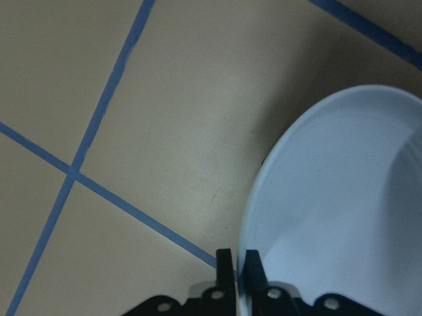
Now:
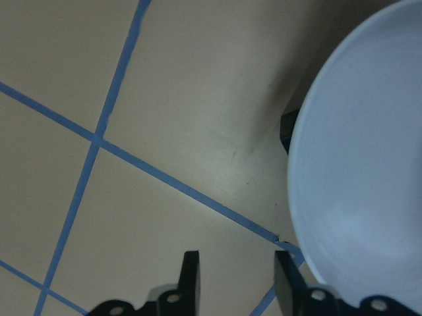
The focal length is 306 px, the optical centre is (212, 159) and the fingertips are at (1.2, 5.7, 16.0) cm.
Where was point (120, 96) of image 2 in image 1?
[100, 131]
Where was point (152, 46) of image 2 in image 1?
[137, 83]
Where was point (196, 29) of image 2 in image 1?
[182, 71]
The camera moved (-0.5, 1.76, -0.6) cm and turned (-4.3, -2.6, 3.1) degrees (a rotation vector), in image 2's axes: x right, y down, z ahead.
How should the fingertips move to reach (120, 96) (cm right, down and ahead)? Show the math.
Match in image 1: (100, 131)
Lens distortion: small
Without the rotation = (100, 131) rotated by (4.3, 2.6, -3.1) degrees = (113, 114)
Disparity in y = 114 - 96 = 18 px
Pixels from centre = 114 - 159 = -45 px
Depth = (focal length * move down - pixels from centre * move ahead) / disparity = (306 * 1.76 - (-45) * (-0.6)) / 18 = (538.56 - 27) / 18 = 511.56 / 18 = 28.4 cm
Right of the camera = (x - centre x) * depth / focal length = (120 - 212) * 28.4 / 306 = -8.5 cm
Down from the camera = (y - centre y) * depth / focal length = (96 - 159) * 28.4 / 306 = -5.8 cm
Offset = (right, down, depth) - fingertips = (-8.5, -5.8, 28.4) - (1.2, 5.7, 16.0) = (-9.7, -11.5, 12.4) cm
Would the fingertips close on that exact spot? no
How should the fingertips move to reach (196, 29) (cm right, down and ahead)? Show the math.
Match in image 1: (182, 71)
Lens distortion: small
Without the rotation = (182, 71) rotated by (4.3, 2.6, -3.1) degrees = (190, 47)
Disparity in y = 47 - 29 = 18 px
Pixels from centre = 47 - 159 = -112 px
Depth = (focal length * move down - pixels from centre * move ahead) / disparity = (306 * 1.76 - (-112) * (-0.6)) / 18 = (538.56 - 67.2) / 18 = 471.36 / 18 = 26.2 cm
Right of the camera = (x - centre x) * depth / focal length = (196 - 212) * 26.2 / 306 = -1.4 cm
Down from the camera = (y - centre y) * depth / focal length = (29 - 159) * 26.2 / 306 = -11.1 cm
Offset = (right, down, depth) - fingertips = (-1.4, -11.1, 26.2) - (1.2, 5.7, 16.0) = (-2.6, -16.8, 10.2) cm
Would the fingertips close on that exact spot? no
